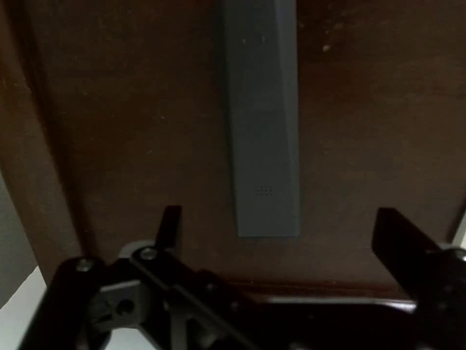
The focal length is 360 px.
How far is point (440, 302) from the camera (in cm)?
8.7
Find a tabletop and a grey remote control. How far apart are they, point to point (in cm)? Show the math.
Tabletop: pixel (139, 127), depth ≈ 25.1 cm
Grey remote control: pixel (262, 131), depth ≈ 21.0 cm
Difference across the image ≈ 8.2 cm
Depth difference = 25.1 − 21.0 = 4.1 cm
Total distance = √(difference across the image² + depth difference²) = √(8.2² + 4.1²) = 9.2 cm
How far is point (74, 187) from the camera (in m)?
0.287
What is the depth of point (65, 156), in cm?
27.5
